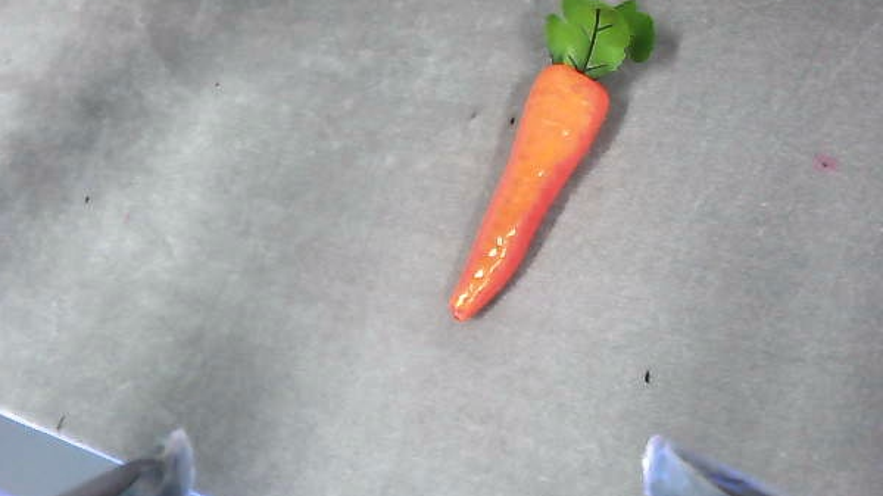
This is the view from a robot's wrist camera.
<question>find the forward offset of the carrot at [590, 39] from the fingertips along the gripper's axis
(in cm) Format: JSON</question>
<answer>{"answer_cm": 24.2}</answer>
